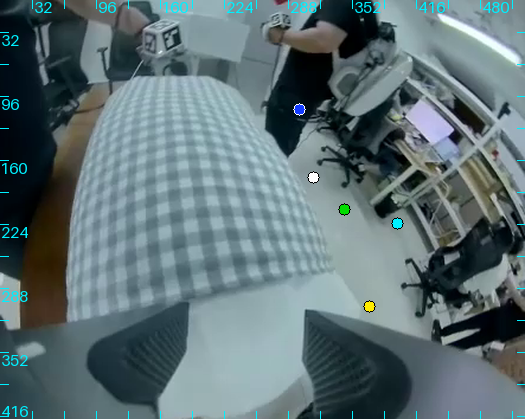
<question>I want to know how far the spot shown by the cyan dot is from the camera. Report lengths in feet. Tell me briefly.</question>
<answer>The depth is 7.0ft.</answer>
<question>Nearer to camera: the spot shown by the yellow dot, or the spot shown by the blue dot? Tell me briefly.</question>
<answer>The spot shown by the blue dot is closer to the camera.</answer>
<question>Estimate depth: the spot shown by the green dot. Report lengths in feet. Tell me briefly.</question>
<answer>Approximately 6.0ft.</answer>
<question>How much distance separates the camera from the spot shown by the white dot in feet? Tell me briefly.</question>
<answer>The depth is 6.4ft.</answer>
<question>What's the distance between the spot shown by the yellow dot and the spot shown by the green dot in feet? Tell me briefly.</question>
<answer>Estimated: 3.2ft.</answer>
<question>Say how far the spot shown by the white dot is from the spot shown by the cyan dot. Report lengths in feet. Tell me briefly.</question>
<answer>~4.6ft</answer>
